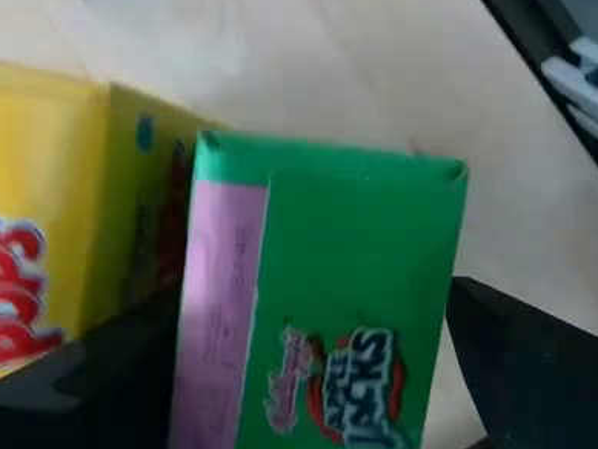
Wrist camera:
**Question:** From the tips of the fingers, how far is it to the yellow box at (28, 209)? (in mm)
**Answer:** 63 mm from the fingertips.

